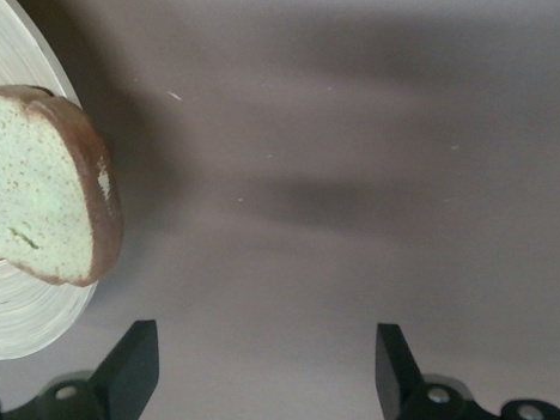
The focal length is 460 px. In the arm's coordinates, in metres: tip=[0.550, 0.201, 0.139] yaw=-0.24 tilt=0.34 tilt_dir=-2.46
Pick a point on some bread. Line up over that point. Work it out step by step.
Bread: pixel (25, 156)
Where the gripper would land: (327, 185)
Gap right in the image ≈ -0.173 m
Gap up in the image ≈ 0.027 m
Image right, in the arm's axes = (cos(yaw), sin(yaw)) = (cos(-0.24), sin(-0.24)) = (0.971, -0.238)
Image up, in the arm's axes = (-sin(yaw), cos(yaw)) = (0.238, 0.971)
Move = gap right · image right + gap up · image up = -0.173 · (0.971, -0.238) + 0.027 · (0.238, 0.971) = (-0.162, 0.067) m
Goal = tip + move = (0.550, 0.201) + (-0.162, 0.067) = (0.388, 0.268) m
Distance to move = √((-0.162)² + 0.067²) = 0.175 m
Already lined up (within 0.02 m)? 0.175 ≥ 0.02, so no
